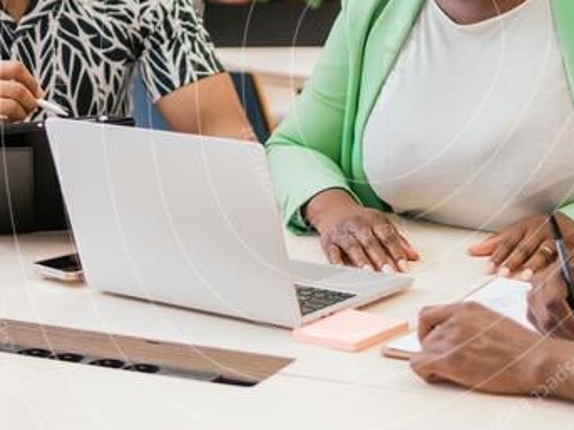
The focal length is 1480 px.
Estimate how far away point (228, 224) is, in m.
1.547
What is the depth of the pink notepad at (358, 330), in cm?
152.5
